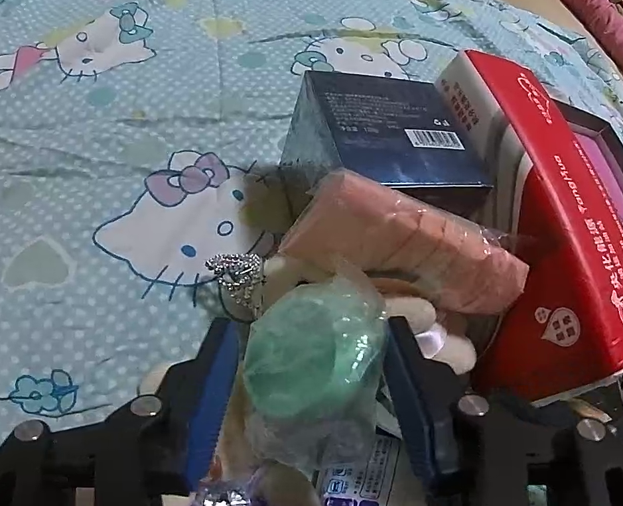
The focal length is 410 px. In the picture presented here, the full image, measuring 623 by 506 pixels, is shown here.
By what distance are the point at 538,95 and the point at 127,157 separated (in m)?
0.226

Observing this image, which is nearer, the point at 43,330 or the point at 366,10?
the point at 43,330

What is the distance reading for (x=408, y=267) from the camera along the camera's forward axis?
14.3cm

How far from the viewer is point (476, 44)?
383 millimetres

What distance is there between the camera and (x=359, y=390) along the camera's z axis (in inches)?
4.09

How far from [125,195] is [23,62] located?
13.0 centimetres

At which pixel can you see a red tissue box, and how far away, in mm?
[554, 223], 148 mm

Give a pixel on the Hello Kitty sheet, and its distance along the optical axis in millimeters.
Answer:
(37, 130), 174 millimeters

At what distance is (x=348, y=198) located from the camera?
122 millimetres

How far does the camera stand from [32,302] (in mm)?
139

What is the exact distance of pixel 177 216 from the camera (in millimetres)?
184

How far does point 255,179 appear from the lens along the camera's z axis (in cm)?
21.3

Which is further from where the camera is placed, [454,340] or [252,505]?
[454,340]

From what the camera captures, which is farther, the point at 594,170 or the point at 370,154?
the point at 594,170

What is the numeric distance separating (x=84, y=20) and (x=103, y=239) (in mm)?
176

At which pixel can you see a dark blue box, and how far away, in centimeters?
(382,137), 16.5 centimeters

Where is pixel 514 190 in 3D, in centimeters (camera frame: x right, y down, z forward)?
(9.0, -2.7, 16.4)

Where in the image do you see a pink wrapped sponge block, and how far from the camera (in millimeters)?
(401, 243), 135 millimeters

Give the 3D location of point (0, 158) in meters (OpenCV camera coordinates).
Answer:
(-0.159, -0.045, 0.160)

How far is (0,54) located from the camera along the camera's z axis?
183mm

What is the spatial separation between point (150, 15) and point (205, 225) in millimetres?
177
